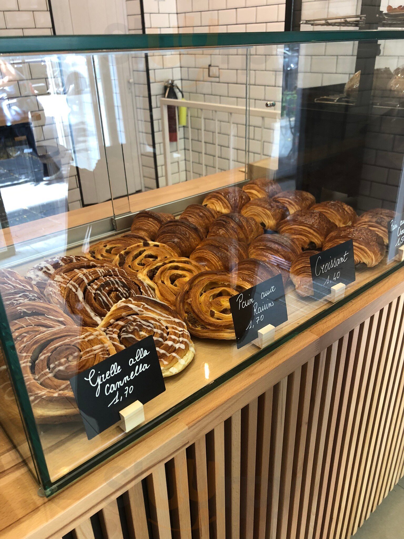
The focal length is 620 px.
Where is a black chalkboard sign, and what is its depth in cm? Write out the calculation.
Location: (117, 385)
Edges: (82, 415), (156, 353)
Size in the image = sqrt((156 - 82)**2 + (415 - 353)**2) = 97 px
Real size ~ 9.4 cm
Depth = focal length * real size / size in the image = 620 * 9.4 / 97 = 60.1 cm
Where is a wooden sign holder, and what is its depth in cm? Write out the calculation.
Location: (132, 416)
Edges: (122, 430), (140, 402)
Size in the image = sqrt((140 - 122)**2 + (430 - 402)**2) = 33 px
Real size ~ 3.3 cm
Depth = focal length * real size / size in the image = 620 * 3.3 / 33 = 62.0 cm
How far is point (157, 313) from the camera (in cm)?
70.1
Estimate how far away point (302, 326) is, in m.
0.784
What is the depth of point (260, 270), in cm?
78.2
